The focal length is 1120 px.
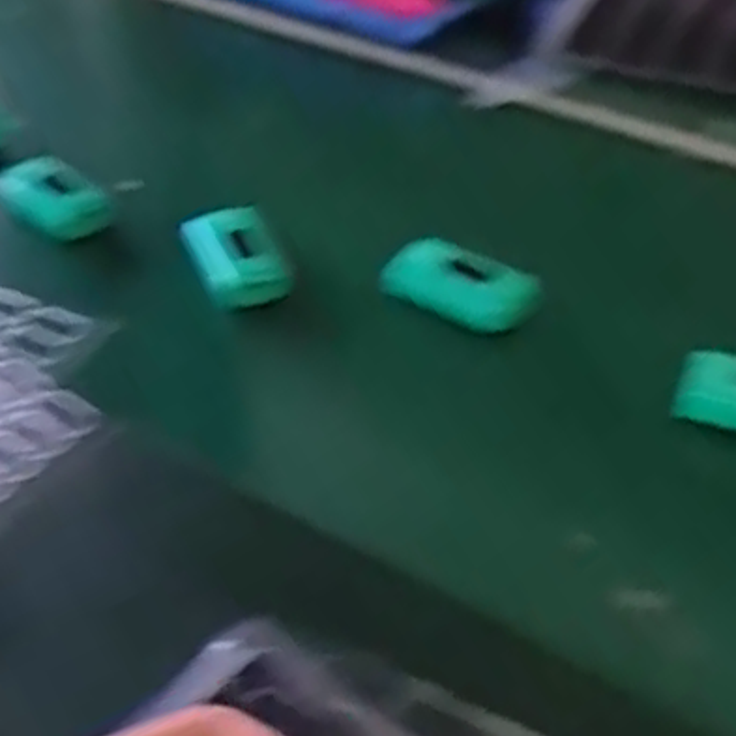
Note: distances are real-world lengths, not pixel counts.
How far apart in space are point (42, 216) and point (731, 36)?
47.7 centimetres

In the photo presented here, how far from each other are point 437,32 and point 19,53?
1.037 ft

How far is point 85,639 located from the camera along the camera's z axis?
0.442 m

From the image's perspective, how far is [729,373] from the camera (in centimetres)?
51.9

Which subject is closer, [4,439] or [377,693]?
[377,693]

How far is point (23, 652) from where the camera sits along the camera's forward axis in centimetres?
43.6

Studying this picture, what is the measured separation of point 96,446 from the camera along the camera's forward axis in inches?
19.14

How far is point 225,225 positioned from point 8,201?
0.135 m

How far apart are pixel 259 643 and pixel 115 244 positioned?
1.014ft

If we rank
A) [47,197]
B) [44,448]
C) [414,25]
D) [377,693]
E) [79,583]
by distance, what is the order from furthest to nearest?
[414,25], [47,197], [44,448], [79,583], [377,693]

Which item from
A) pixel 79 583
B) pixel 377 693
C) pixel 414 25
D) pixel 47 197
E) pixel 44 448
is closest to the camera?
pixel 377 693

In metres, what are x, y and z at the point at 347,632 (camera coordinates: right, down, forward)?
(-0.008, 0.105, 0.441)

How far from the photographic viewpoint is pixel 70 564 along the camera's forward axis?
1.435 feet

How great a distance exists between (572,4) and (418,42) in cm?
11.3

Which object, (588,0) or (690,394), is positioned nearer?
(690,394)

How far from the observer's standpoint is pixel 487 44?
817 millimetres

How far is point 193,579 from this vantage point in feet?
1.458

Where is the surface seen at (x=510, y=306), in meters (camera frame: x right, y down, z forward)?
(0.072, -0.031, 0.574)

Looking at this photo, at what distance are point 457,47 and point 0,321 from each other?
41.6 cm

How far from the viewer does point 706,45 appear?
2.546ft

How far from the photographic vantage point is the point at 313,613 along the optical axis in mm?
447

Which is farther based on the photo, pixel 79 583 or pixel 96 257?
pixel 96 257

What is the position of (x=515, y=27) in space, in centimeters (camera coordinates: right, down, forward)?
(10.5, -24.2, 81.6)
